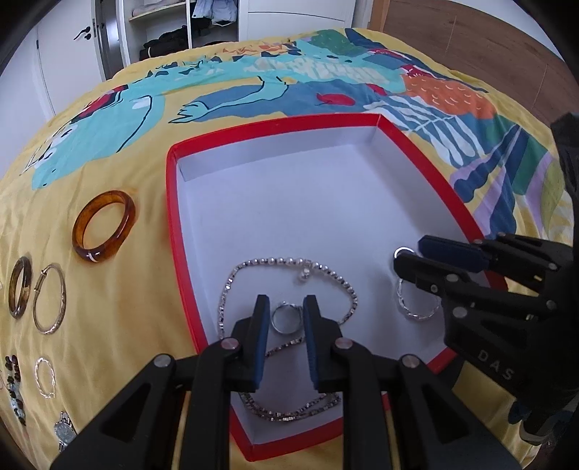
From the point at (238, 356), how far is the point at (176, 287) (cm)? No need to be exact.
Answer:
I'd say 8 cm.
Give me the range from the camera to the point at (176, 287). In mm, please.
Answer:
The depth is 128 mm.
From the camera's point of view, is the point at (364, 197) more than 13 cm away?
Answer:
yes
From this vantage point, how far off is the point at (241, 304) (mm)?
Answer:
I'd estimate 127 mm.
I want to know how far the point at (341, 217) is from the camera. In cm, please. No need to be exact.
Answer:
Looks like 16 cm.
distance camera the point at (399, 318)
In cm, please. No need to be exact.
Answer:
Around 13 cm.
